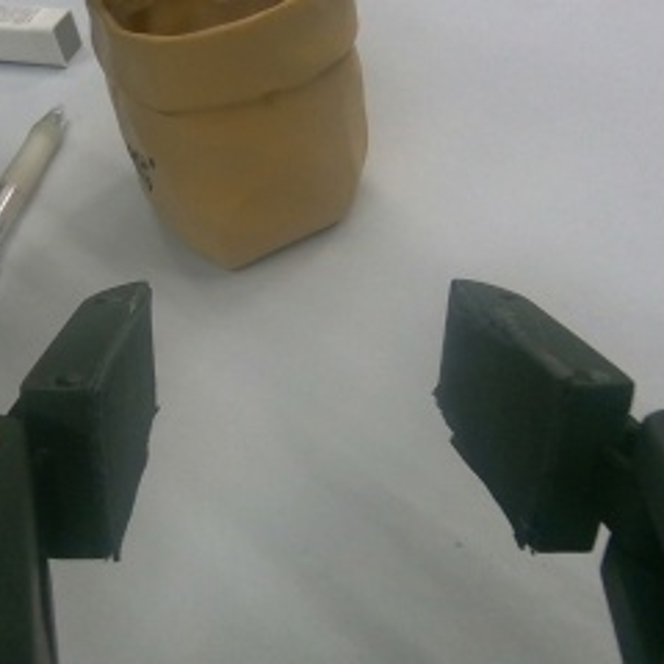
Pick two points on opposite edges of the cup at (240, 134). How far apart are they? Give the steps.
True size ≈ 6.9 cm
Opposite edges: (123, 134), (366, 134)
Size in the image = 366 - 123 = 243 px
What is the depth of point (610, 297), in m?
0.16
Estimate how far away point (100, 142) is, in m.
0.24
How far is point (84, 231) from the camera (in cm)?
21.3
